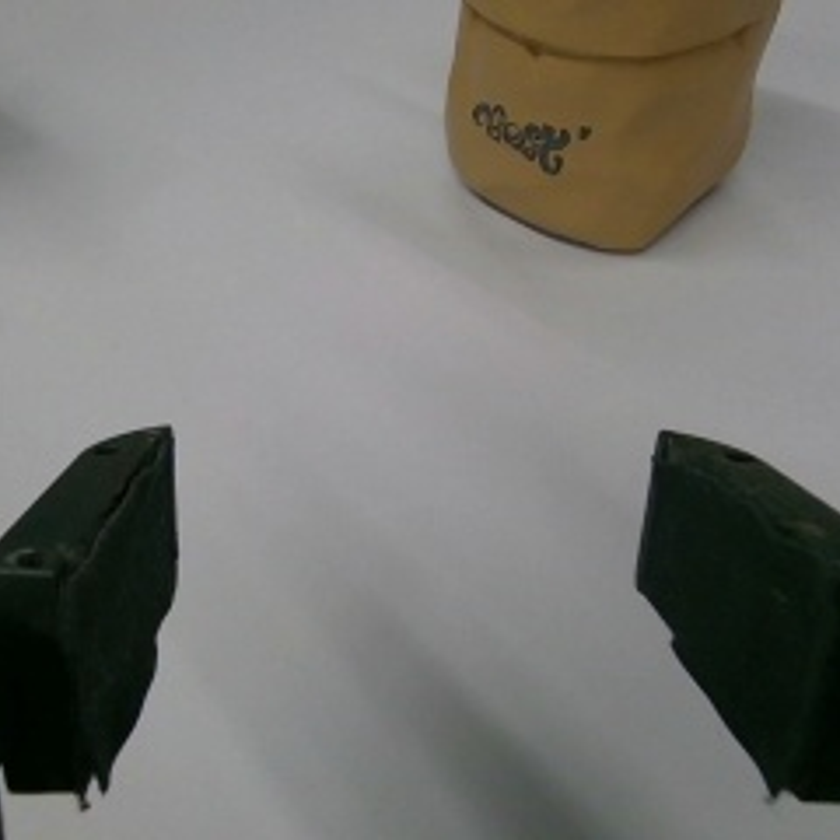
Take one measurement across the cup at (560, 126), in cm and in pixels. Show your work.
True size ~ 8.1 cm
Endpoints: (446, 126), (747, 126)
Size in the image = 747 - 446 = 301 px
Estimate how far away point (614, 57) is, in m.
0.17
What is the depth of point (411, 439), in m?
0.19
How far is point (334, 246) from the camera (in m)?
0.24
